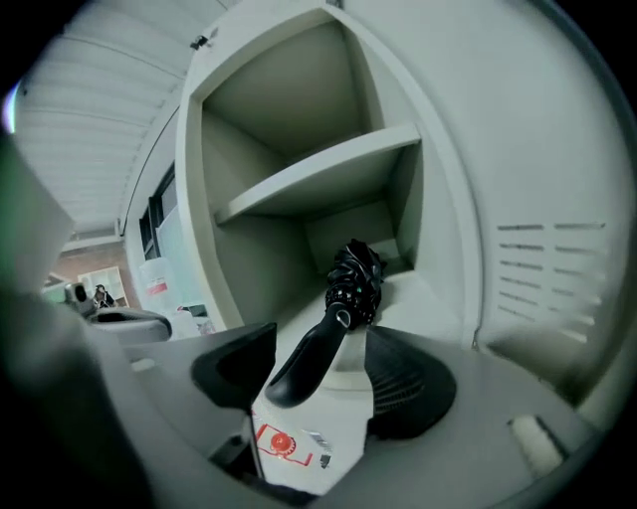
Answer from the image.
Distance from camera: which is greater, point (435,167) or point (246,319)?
Point (246,319)
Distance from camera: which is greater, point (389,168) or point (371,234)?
Point (371,234)
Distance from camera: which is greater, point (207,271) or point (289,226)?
Point (289,226)
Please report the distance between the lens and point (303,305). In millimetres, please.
306 mm
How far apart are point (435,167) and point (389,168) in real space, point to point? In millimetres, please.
130 mm
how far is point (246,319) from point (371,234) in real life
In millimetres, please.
410 mm
